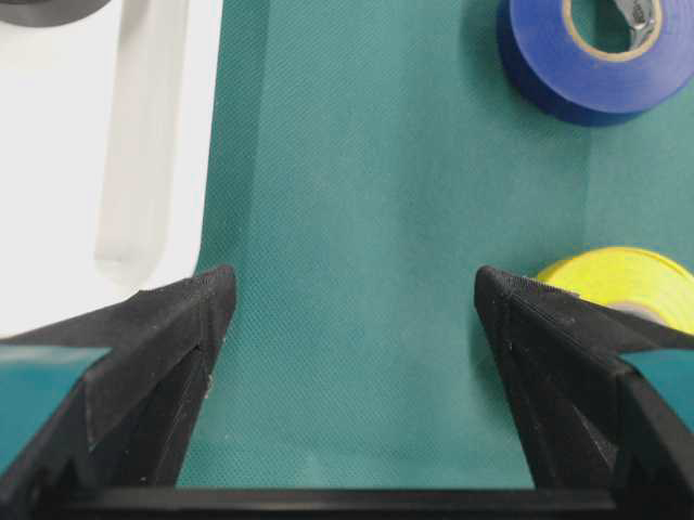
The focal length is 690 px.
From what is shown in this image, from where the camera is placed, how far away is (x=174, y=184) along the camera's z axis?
0.664 ft

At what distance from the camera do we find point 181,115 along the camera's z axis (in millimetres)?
205

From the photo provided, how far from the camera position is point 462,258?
25.0cm

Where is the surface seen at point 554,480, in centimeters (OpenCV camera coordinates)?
(3.8, 3.9, 12.1)

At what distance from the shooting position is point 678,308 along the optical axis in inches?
9.21

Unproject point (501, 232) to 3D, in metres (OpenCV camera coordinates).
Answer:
(0.060, -0.009, 0.252)

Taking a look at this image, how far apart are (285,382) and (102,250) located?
0.257 ft

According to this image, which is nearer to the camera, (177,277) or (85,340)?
(85,340)

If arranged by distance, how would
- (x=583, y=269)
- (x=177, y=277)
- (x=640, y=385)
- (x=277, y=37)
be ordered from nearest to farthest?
1. (x=640, y=385)
2. (x=177, y=277)
3. (x=583, y=269)
4. (x=277, y=37)

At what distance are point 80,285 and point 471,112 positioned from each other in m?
0.153

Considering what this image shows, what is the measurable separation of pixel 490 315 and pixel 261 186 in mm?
118

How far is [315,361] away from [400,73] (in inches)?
4.34

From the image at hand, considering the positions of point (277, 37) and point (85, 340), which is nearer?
point (85, 340)

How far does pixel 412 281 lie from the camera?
247 millimetres

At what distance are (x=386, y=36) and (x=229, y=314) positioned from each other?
139mm

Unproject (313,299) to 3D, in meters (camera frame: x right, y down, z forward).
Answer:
(-0.008, 0.016, 0.244)

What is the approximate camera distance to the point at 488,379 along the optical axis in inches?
9.66

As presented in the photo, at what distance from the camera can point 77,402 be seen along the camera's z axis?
94 millimetres

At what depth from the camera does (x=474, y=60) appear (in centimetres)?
25.8

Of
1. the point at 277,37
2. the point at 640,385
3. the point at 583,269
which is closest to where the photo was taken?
the point at 640,385

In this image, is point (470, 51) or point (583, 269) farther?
point (470, 51)

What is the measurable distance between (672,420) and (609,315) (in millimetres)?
33

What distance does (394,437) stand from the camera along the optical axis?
0.241 m
